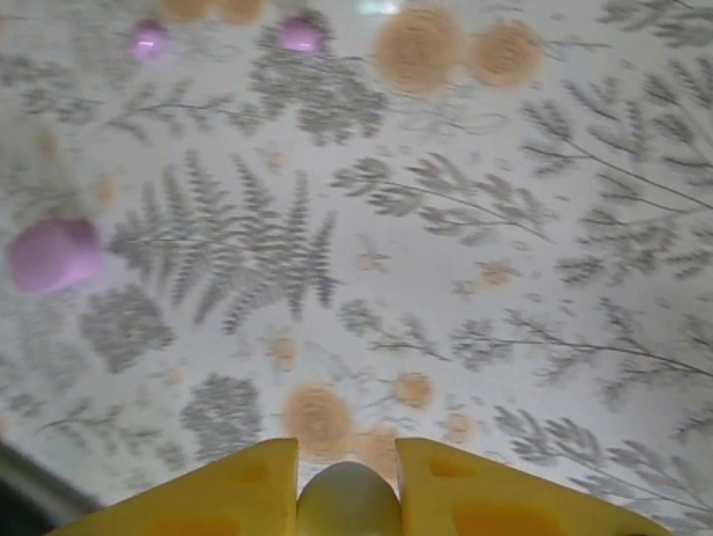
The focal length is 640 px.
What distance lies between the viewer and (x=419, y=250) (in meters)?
0.305

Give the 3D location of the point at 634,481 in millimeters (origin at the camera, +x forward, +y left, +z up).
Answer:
(274, -116, -89)

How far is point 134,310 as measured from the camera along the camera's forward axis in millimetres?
384

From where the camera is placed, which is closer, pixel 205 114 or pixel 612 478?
pixel 612 478

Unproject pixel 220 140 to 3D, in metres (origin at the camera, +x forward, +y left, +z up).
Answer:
(0.347, 0.076, 0.070)

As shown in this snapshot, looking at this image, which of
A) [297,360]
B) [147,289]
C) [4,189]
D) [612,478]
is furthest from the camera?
[4,189]

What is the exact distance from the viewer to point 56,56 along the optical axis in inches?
15.58

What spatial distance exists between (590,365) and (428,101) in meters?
0.138

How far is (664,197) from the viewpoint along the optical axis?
25.9cm

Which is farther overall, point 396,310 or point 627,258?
point 396,310

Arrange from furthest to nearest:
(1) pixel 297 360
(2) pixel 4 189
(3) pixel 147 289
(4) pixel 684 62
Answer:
(2) pixel 4 189
(3) pixel 147 289
(1) pixel 297 360
(4) pixel 684 62

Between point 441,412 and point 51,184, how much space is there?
0.287 meters

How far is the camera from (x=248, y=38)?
1.097 feet

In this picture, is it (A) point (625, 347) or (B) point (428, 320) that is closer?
(A) point (625, 347)

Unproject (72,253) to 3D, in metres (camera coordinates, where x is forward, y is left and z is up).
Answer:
(0.378, 0.171, 0.009)

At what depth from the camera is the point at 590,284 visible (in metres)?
0.274

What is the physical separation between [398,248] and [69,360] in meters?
0.241

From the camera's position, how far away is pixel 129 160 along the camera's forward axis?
37.7 centimetres

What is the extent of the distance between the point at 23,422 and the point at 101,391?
0.266 ft

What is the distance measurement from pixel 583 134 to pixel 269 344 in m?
0.190

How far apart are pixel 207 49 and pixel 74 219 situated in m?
0.143

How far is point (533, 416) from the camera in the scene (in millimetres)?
289

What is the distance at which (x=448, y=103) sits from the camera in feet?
0.958
